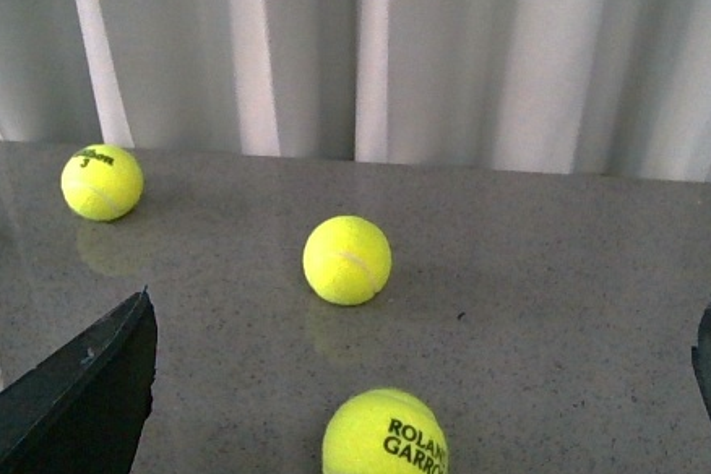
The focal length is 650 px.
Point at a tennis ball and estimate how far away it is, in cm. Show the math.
Pixel: (385, 450)
Opposite edges: (323, 456), (447, 456)
Span in pixels = 447 - 323 = 124 px
Physical span ≈ 6.5 cm
Distance from the camera = focal length * physical span / span in pixels = 650 * 6.5 / 124 = 34.1 cm
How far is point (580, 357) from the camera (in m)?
0.47
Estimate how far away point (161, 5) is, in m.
0.65
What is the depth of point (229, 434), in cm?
40.1
